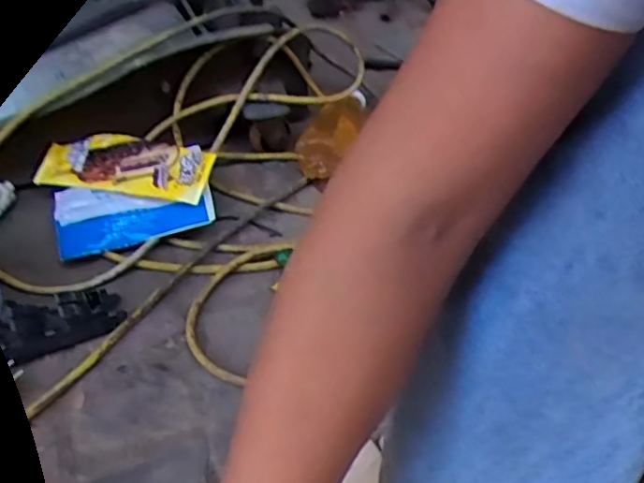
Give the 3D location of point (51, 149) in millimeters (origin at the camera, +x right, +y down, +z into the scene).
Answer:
(-332, -113, 729)

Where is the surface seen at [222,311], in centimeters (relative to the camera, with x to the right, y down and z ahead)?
(-10.5, 7.4, 62.6)

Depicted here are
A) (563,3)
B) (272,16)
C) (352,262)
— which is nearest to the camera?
(563,3)

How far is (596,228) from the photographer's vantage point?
0.768 feet

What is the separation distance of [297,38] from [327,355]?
2.089 ft

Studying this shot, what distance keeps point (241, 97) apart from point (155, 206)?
0.585 ft

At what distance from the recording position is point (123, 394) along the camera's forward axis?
21.52 inches

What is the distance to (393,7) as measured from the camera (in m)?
1.125

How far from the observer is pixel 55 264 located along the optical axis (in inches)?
25.97

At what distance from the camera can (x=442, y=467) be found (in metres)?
0.313

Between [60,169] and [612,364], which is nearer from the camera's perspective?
[612,364]

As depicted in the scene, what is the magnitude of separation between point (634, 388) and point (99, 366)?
18.53 inches

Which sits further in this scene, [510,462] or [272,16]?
[272,16]

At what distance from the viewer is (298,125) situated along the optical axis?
0.870m

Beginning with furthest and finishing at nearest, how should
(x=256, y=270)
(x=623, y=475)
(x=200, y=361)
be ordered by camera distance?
(x=256, y=270) → (x=200, y=361) → (x=623, y=475)

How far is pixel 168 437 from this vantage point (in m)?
0.522

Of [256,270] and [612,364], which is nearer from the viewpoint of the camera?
[612,364]

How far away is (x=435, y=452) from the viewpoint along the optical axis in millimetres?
317

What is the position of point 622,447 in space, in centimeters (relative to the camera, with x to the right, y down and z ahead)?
(13.5, 9.2, 26.5)

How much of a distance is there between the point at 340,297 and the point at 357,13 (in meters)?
1.022

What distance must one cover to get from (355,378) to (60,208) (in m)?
0.550

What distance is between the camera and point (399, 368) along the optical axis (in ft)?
0.871

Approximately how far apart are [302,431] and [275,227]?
467 mm
